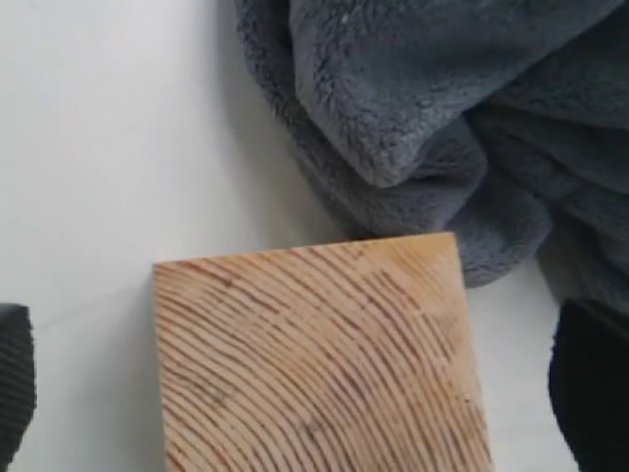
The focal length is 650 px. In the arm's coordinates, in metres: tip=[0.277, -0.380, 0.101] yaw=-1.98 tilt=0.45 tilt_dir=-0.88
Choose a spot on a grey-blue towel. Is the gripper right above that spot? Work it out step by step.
Grey-blue towel: at (493, 78)
Spot straight below the gripper: (264, 340)
Offset right in the picture ≈ 0.065 m
Offset up in the picture ≈ 0.068 m
Picture right, in the arm's axes = (cos(yaw), sin(yaw)) = (cos(-1.98), sin(-1.98)) = (-0.398, -0.917)
Picture up, in the arm's axes = (-sin(yaw), cos(yaw)) = (0.917, -0.398)
Move = offset right * picture right + offset up * picture up = 0.065 * (-0.398, -0.917) + 0.068 * (0.917, -0.398) = (0.036, -0.087) m
Target = tip + move = (0.277, -0.380) + (0.036, -0.087) = (0.313, -0.467) m
Length of the move = sqrt(0.036^2 + (-0.087)^2) = 0.094 m
Lined up (within 0.02 m)? 0.094 >= 0.02, so no
